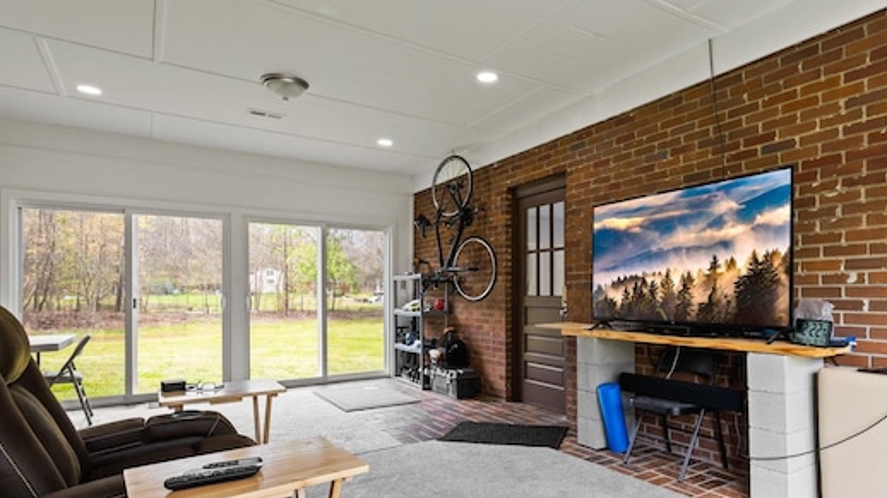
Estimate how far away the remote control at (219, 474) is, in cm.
134.5
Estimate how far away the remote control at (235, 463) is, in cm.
144.5
